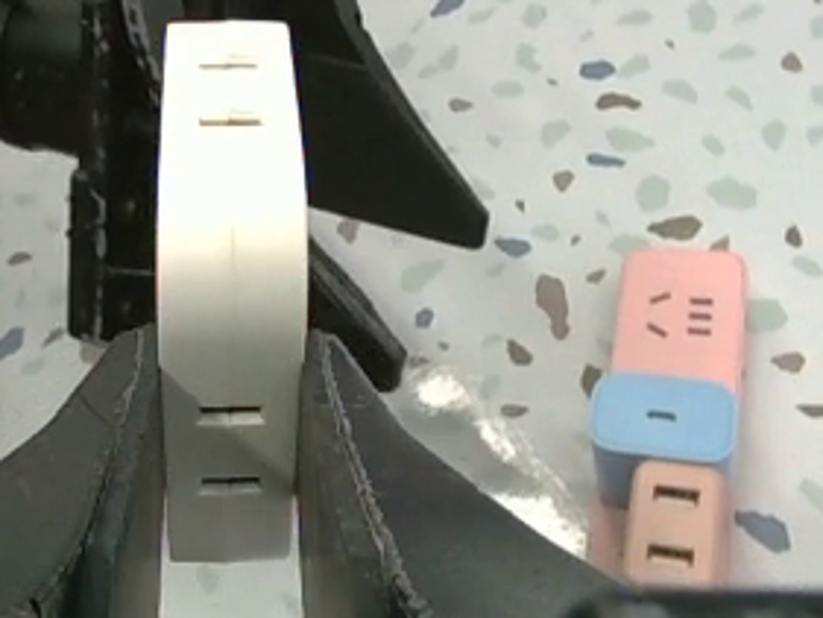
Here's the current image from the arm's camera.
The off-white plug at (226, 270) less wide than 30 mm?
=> yes
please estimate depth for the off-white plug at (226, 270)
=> 0.124 m
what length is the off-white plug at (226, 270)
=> 0.068 m
